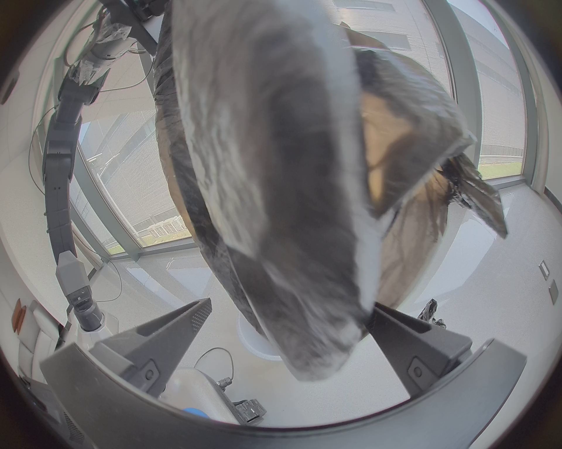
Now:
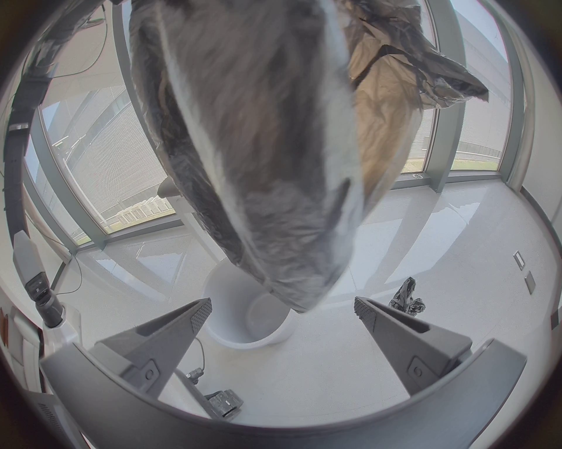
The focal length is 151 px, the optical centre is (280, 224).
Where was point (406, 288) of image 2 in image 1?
[428, 309]
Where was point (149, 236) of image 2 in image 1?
[180, 251]
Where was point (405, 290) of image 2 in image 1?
[428, 311]
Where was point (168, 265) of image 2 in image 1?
[199, 280]
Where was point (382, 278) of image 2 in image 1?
[406, 298]
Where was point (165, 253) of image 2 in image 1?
[197, 268]
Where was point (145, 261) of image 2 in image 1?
[176, 274]
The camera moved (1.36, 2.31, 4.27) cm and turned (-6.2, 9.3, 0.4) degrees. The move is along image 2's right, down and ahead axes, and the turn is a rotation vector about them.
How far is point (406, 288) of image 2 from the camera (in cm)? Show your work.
Same point in image 1: (428, 309)
Lens distortion: too large to triangulate
Depth by eye ≈ 28.2 cm
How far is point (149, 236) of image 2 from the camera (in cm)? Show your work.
Same point in image 1: (180, 251)
Lens distortion: too large to triangulate
Depth by eye ≈ 91.9 cm
